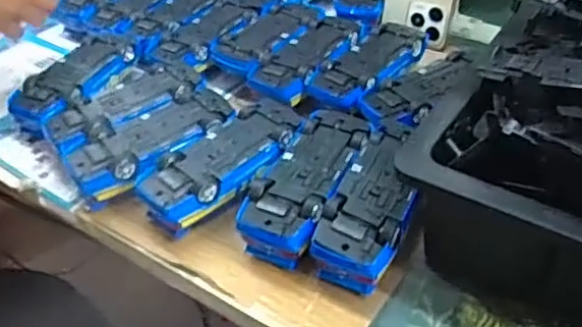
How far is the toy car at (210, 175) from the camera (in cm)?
48.0
